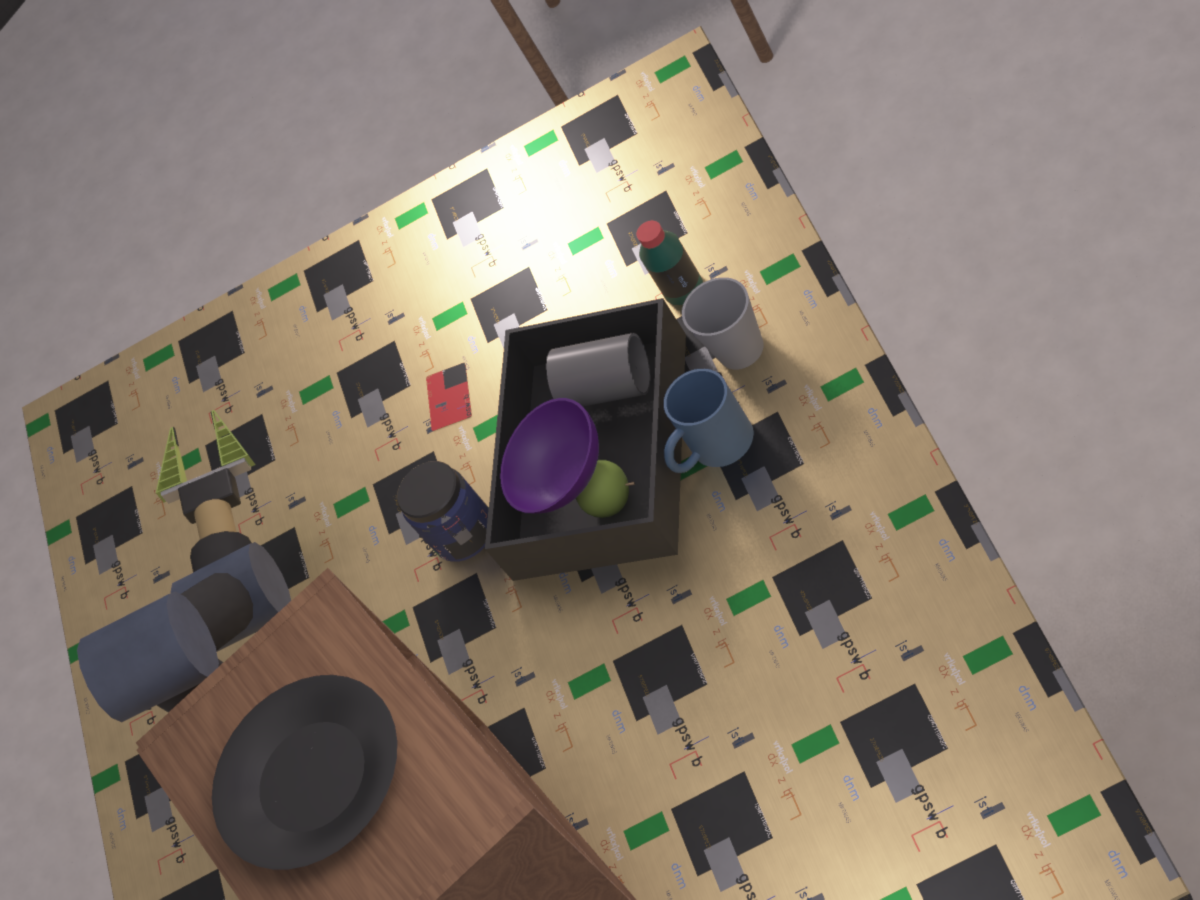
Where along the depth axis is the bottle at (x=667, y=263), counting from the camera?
I'd estimate 2.47 m.
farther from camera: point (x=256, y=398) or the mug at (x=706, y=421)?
I think point (x=256, y=398).
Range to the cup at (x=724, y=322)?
Around 2.46 m.
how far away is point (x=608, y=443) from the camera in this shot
Roughly 2.46 m from the viewpoint.
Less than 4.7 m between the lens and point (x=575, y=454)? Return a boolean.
true
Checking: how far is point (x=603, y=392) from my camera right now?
I'd say 2.41 m.
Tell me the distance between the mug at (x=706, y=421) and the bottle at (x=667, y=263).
I'd say 0.25 m.
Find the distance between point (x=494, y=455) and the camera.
It's roughly 2.42 m from the lens.
